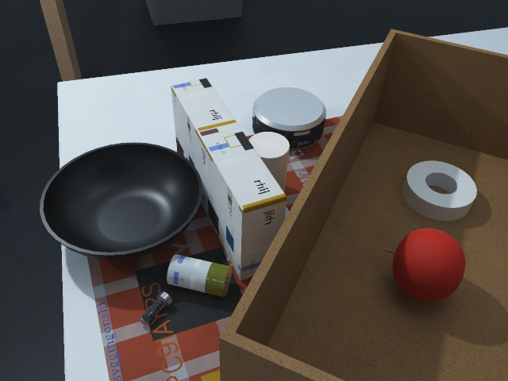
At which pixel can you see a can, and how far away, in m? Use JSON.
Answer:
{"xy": [290, 116], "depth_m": 0.544}

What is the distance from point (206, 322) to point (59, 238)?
0.460 feet

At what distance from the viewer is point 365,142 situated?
22.29 inches

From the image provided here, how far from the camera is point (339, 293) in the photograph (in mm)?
416

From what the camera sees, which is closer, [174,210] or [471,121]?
[174,210]

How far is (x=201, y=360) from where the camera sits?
0.372 metres

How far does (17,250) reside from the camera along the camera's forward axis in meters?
1.291

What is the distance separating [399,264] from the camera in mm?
392

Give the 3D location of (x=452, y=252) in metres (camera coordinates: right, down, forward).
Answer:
(0.155, 0.048, 0.379)

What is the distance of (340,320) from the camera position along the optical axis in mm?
398

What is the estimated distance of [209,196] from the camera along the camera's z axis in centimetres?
45.0

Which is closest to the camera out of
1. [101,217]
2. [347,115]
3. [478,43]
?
[347,115]

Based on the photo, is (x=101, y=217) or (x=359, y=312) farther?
(x=101, y=217)

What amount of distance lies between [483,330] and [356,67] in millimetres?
420

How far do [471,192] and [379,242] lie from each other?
11.2 centimetres

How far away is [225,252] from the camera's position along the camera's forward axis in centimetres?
44.8

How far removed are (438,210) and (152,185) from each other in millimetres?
287

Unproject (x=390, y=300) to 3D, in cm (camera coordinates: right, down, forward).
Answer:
(11.6, 9.4, 41.3)
